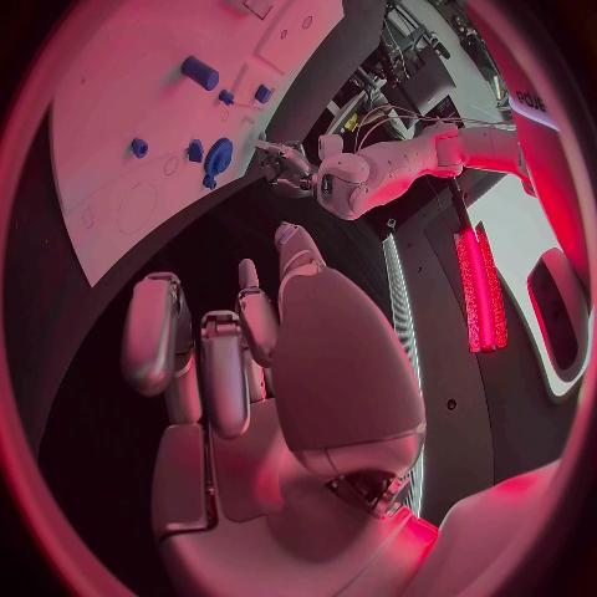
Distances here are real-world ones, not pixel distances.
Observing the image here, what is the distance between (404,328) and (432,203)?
182.7 centimetres

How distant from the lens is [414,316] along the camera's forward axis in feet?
4.699

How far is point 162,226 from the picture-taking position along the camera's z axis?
228mm

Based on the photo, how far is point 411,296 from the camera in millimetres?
1589

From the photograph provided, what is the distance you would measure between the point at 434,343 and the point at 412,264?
0.976 meters

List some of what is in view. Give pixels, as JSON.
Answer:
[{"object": "board", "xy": [118, 210]}]

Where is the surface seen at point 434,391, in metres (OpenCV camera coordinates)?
(1.076, 0.571, 0.942)

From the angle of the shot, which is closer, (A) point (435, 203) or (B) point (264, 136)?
(B) point (264, 136)

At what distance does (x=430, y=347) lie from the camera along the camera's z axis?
3.732ft

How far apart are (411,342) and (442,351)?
0.320 meters

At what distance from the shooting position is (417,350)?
1.238 metres

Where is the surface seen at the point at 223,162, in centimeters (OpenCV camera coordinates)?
(-12.3, -18.8, 23.6)

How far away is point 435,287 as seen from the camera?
1.352 meters

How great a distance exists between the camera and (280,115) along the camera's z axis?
31.0cm

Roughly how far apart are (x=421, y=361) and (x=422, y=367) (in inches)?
2.03

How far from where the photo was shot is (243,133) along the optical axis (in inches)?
9.90

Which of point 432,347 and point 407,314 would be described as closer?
point 432,347
